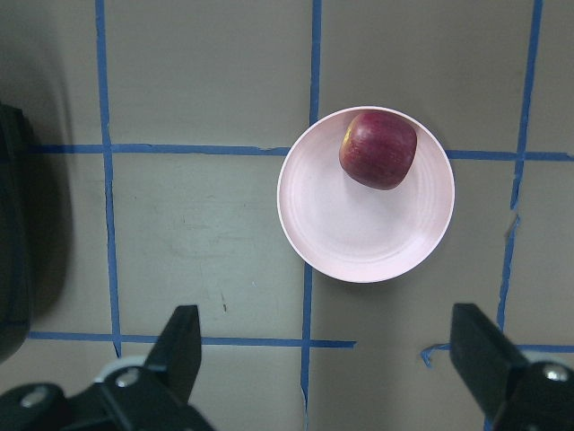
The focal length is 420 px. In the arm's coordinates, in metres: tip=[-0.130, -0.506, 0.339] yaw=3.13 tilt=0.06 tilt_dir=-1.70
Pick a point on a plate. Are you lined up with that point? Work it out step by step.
Plate: at (361, 233)
Going straight down, the gripper lands at: (309, 205)
Gap right in the image ≈ 0.062 m
Gap up in the image ≈ -0.035 m
Image right, in the arm's axes = (cos(yaw), sin(yaw)) = (cos(3.13), sin(3.13)) = (-1.000, 0.012)
Image up, in the arm's axes = (-sin(yaw), cos(yaw)) = (-0.012, -1.000)
Move = gap right * image right + gap up * image up = 0.062 * (-1.000, 0.012) + (-0.035) * (-0.012, -1.000) = (-0.062, 0.036) m
Target = tip + move = (-0.130, -0.506) + (-0.062, 0.036) = (-0.192, -0.470) m
Distance to move = sqrt((-0.062)^2 + 0.036^2) = 0.072 m
Lined up (within 0.02 m)? 0.072 >= 0.02, so no
